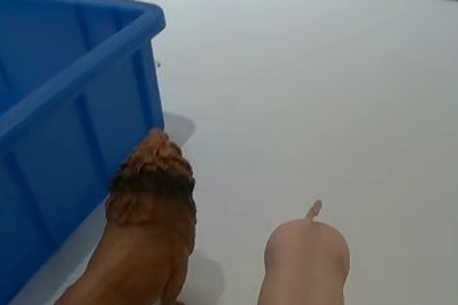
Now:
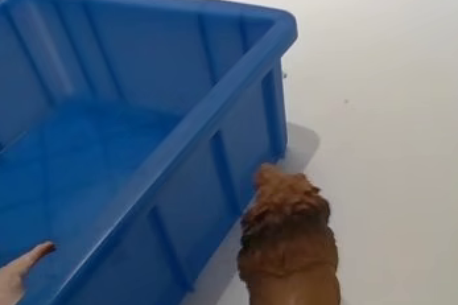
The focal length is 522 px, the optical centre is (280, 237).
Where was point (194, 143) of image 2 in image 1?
[55, 102]
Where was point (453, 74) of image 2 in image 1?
[321, 77]
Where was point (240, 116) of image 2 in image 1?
[109, 91]
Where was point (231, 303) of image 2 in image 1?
hidden
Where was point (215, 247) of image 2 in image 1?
[87, 214]
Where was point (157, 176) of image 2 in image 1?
[14, 125]
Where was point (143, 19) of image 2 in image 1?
[26, 9]
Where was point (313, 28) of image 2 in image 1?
[201, 37]
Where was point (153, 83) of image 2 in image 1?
[39, 72]
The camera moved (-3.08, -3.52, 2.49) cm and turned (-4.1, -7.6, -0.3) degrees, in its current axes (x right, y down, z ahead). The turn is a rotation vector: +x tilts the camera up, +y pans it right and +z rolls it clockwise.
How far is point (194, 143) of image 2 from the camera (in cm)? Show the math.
Same point in image 1: (55, 102)
Lens distortion: small
Corrected for the turn = (55, 102) rotated by (4.1, 7.6, 0.3) degrees = (130, 68)
Disparity in y = 68 - 143 = -75 px
Pixels from centre = 68 - 237 = -169 px
Depth = (focal length × move down - pixels from centre × move ahead) / disparity = (522 × (-3.52) - (-169) × 2.49) / (-75) = (-1837.44 - (-420.81)) / (-75) = -1416.63 / (-75) = 18.9 cm
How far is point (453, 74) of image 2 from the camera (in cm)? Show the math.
Same point in image 1: (321, 77)
Lens distortion: small
Corrected for the turn = (321, 77) rotated by (4.1, 7.6, 0.3) degrees = (395, 32)
Disparity in x = 395 - 453 = -58 px
Pixels from centre = 395 - 280 = 115 px
Depth = (focal length × move right - pixels from centre × move ahead) / disparity = (522 × (-3.08) - 115 × 2.49) / (-58) = (-1607.76 - 286.35) / (-58) = -1894.11 / (-58) = 32.7 cm
